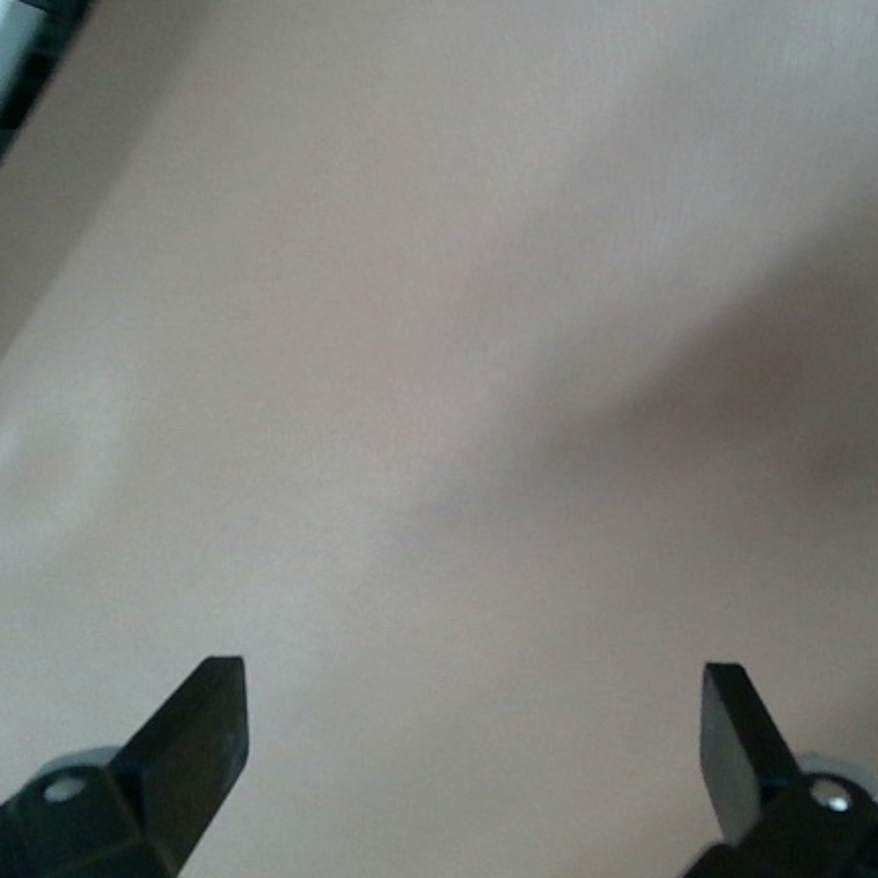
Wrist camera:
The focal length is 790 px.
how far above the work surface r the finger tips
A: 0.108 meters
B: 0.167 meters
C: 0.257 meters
A
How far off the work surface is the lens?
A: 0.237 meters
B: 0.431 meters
A
